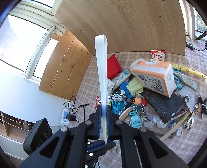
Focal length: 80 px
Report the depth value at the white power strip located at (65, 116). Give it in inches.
19 inches
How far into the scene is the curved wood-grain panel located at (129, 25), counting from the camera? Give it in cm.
21 centimetres
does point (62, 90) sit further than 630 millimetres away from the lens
No
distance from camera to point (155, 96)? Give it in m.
0.19 metres
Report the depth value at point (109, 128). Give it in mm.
73 millimetres
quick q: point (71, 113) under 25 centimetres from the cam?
No
